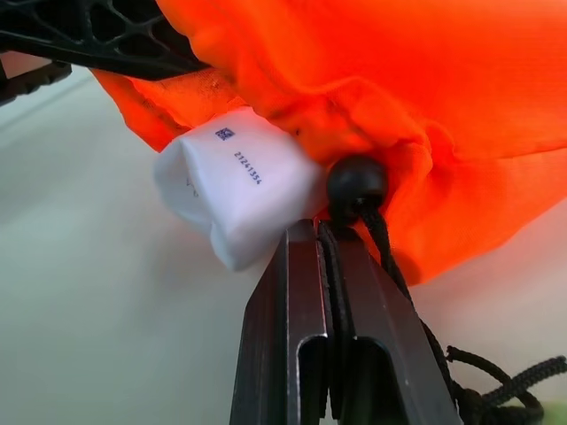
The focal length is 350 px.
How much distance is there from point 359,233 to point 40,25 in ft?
0.305

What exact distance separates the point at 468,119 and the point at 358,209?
36mm

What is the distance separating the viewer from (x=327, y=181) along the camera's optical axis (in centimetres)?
8.6

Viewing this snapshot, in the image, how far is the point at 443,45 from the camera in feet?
0.255

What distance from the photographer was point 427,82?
0.082m

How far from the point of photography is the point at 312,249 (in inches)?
3.03

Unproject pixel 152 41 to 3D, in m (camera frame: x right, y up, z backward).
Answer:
(-0.032, 0.044, -0.089)

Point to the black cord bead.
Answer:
[353,185]

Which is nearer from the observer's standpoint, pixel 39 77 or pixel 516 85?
pixel 516 85

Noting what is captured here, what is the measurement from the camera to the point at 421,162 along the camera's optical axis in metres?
0.081

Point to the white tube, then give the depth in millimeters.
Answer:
(234,181), 84 millimeters

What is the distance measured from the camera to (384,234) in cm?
7.8

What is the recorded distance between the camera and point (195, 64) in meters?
0.094

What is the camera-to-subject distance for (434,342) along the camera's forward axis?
0.066 m

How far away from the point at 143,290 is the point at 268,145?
7.4 centimetres

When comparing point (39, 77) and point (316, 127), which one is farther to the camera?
point (39, 77)

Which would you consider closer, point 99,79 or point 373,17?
point 373,17

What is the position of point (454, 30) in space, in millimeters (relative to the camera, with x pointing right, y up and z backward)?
(39, 40, -76)

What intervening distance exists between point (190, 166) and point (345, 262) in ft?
0.148
